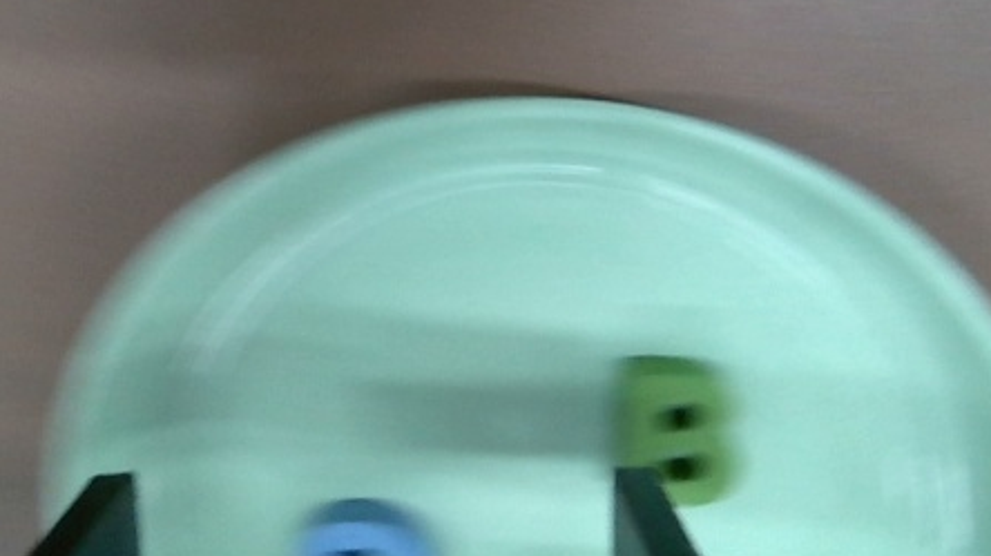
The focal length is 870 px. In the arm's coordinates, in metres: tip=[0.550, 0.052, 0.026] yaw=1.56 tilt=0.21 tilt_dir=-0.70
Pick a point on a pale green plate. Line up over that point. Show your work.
Pale green plate: at (398, 315)
Going straight down, the gripper lands at: (396, 418)
Offset right in the image ≈ 0.001 m
Offset up in the image ≈ 0.025 m
Image right, in the arm's axes = (cos(yaw), sin(yaw)) = (cos(1.56), sin(1.56)) = (0.011, 1.000)
Image up, in the arm's axes = (-sin(yaw), cos(yaw)) = (-1.000, 0.011)
Move = offset right · image right + offset up · image up = 0.001 · (0.011, 1.000) + 0.025 · (-1.000, 0.011) = (-0.025, 0.001) m
New position = tip + move = (0.550, 0.052) + (-0.025, 0.001) = (0.525, 0.053) m
Length of the move = √((-0.025)² + 0.001²) = 0.025 m
Lined up before moving (within 0.02 m)? 0.025 ≥ 0.02, so no
